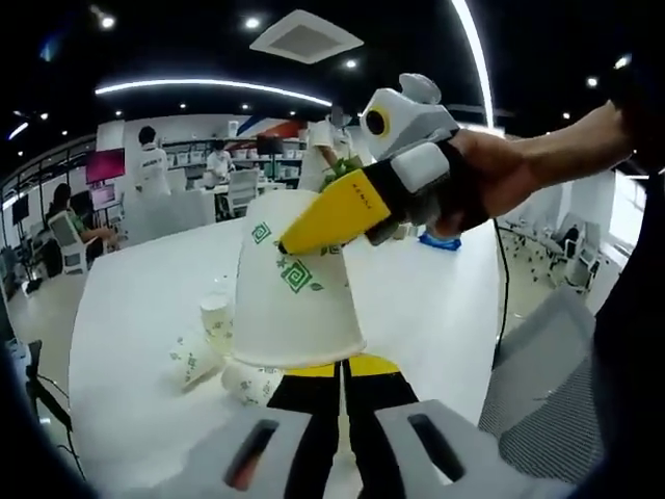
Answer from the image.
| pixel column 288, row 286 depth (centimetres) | 9.0 |
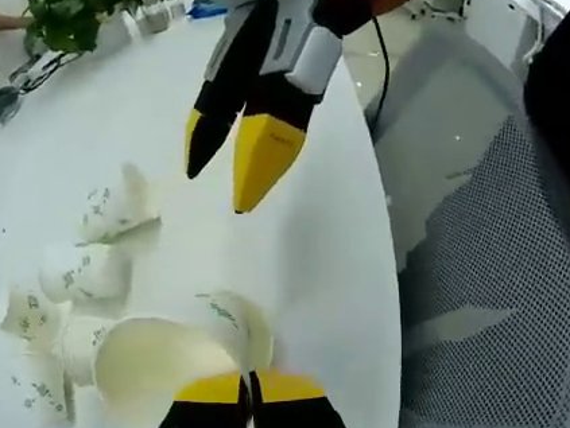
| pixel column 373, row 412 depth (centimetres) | 19.7 |
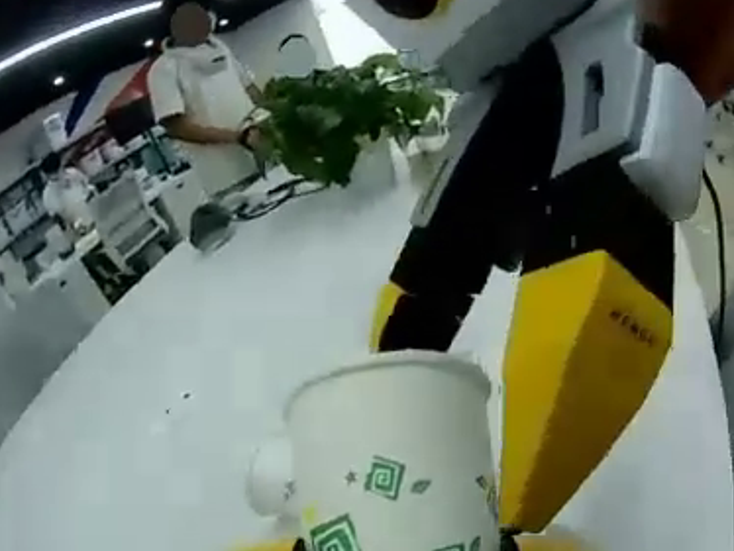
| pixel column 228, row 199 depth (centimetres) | 111.9 |
